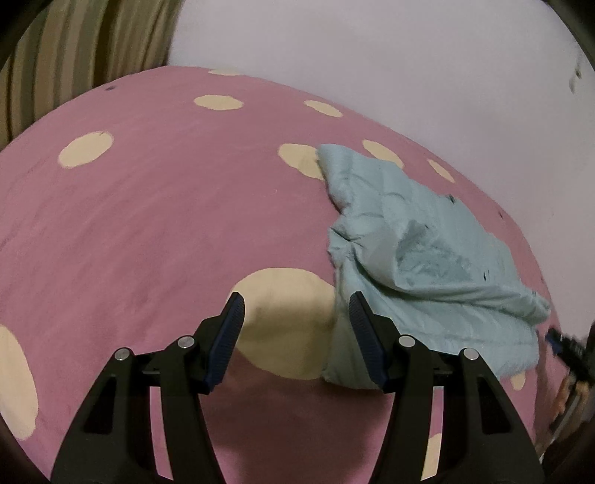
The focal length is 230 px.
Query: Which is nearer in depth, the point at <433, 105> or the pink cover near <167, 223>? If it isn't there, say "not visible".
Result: the pink cover near <167, 223>
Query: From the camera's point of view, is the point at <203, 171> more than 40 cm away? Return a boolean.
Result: false
